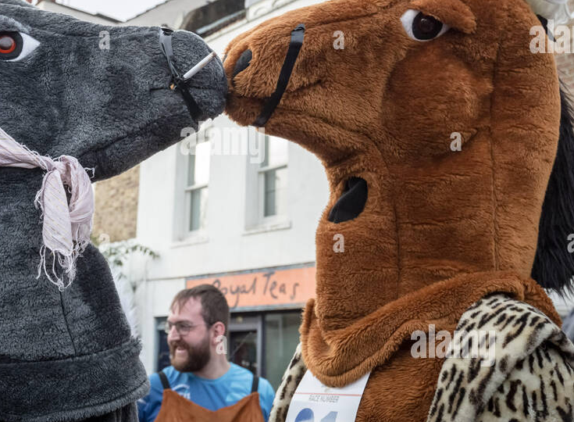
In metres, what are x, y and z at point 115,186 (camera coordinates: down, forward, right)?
(-0.37, 10.04, -2.59)

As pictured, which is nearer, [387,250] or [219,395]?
[387,250]

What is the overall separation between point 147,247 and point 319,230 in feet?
26.4

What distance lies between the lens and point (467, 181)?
159 cm

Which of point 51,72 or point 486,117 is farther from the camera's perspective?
point 486,117

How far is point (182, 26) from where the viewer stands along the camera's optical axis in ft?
33.0

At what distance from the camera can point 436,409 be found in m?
1.36

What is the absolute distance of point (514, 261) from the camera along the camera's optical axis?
1.60 metres

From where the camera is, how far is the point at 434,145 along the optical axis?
5.29ft

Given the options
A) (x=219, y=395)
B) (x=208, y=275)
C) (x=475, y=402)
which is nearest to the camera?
(x=475, y=402)

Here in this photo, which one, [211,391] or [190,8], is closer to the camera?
[211,391]

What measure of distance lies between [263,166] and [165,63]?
696 cm

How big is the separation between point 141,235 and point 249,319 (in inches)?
87.7

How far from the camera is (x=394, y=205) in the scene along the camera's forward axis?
1.64m

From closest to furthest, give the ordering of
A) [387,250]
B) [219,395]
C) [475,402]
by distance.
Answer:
[475,402]
[387,250]
[219,395]

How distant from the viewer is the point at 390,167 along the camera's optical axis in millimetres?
1643

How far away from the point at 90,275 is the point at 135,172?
858cm

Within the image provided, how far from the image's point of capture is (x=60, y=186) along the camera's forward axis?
1.29 m

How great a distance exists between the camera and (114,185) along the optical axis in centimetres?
1003

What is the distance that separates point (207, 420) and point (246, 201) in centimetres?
584

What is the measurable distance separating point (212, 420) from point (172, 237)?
6708mm

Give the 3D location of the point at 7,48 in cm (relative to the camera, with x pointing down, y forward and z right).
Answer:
(-35, 138, -59)

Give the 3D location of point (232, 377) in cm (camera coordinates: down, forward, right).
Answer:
(78, 323, -26)
